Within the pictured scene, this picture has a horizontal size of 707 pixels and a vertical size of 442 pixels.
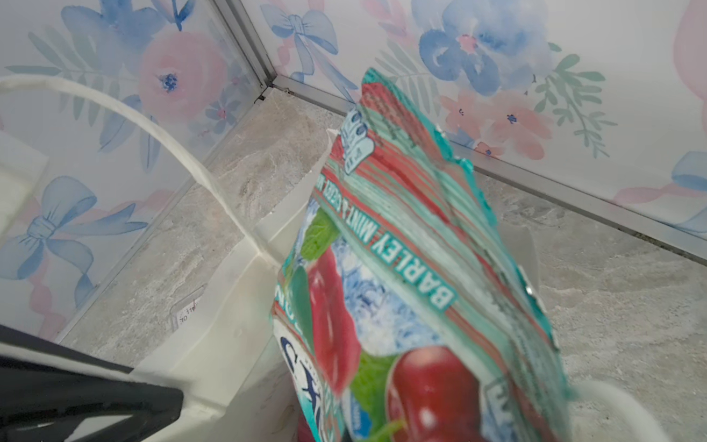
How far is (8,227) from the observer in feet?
0.359

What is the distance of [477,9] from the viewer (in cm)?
35.2

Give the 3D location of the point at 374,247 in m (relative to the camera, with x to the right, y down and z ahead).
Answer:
(0.005, 0.006, 0.087)

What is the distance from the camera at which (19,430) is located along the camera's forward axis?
15.8cm

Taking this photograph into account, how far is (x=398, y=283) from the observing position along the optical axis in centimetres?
7.9

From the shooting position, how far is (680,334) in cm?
32.8

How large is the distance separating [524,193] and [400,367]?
423 mm

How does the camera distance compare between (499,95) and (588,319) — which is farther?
(499,95)

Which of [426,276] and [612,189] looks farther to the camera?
[612,189]

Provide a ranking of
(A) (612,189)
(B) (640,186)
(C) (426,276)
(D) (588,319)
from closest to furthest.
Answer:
1. (C) (426,276)
2. (D) (588,319)
3. (B) (640,186)
4. (A) (612,189)

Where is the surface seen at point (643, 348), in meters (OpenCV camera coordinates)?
(0.289, 0.119, 0.332)

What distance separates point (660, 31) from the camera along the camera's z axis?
0.883 feet

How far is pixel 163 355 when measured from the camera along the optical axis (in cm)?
17.5

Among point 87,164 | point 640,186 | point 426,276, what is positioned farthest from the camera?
point 87,164

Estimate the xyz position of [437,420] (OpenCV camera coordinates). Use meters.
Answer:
(0.016, 0.035, 0.066)

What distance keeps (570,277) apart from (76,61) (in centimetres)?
63.5

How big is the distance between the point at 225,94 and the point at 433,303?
668 millimetres

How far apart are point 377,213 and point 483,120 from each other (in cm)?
41.7

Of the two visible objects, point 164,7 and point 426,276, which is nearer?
point 426,276

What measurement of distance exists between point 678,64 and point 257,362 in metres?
0.380

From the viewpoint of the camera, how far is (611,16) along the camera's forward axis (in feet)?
0.930

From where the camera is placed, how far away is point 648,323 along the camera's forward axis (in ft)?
1.115

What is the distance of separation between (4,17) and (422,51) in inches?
17.63
